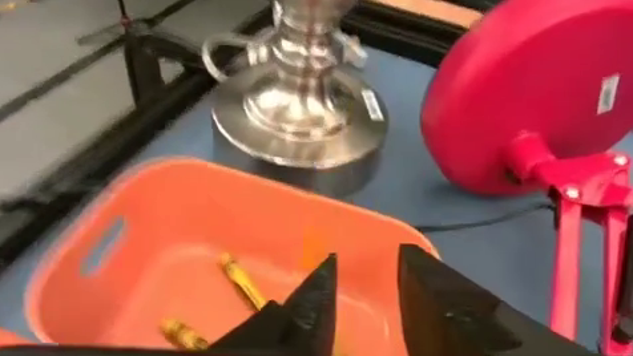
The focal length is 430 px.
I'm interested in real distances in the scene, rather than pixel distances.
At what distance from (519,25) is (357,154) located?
0.119m

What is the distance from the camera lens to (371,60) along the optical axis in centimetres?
44.3

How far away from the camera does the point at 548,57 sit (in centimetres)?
22.7

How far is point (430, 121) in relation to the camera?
26.3cm

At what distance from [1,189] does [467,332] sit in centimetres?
158.2

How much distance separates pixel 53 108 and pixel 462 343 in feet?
6.096

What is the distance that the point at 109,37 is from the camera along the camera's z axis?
2006 mm

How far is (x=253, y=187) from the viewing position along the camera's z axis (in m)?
0.218

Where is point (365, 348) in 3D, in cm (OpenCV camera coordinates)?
(2.5, 8.6, 21.4)

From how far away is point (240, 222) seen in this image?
232 mm

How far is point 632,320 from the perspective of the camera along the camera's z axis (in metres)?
0.178

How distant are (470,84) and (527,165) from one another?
0.064 metres

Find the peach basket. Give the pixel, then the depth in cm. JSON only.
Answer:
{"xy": [101, 249], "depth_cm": 20.4}

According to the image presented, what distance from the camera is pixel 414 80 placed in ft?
1.378

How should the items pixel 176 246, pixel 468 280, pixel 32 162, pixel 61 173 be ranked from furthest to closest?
1. pixel 32 162
2. pixel 61 173
3. pixel 176 246
4. pixel 468 280

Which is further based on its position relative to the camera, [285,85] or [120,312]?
[285,85]

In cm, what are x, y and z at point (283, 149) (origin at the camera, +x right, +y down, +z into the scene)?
(-2.1, -1.8, 27.7)

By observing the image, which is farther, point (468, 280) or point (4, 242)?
point (4, 242)
